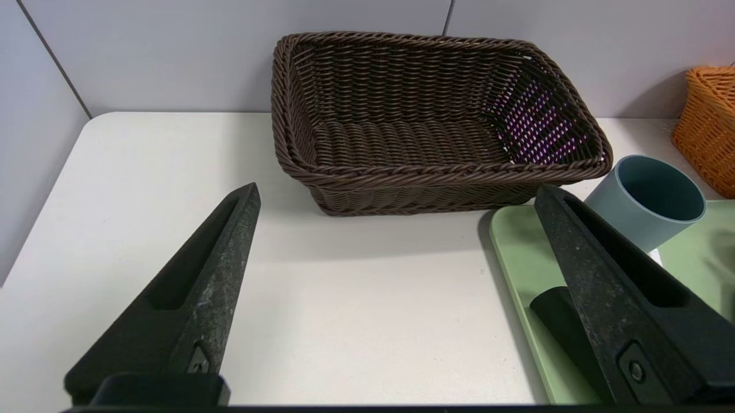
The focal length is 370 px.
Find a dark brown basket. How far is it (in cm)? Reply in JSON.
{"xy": [429, 124], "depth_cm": 45.7}
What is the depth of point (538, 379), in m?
0.297
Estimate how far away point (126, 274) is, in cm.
31.5
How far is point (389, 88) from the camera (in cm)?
42.7
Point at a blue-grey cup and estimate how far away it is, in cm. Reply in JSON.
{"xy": [644, 187], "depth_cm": 33.1}
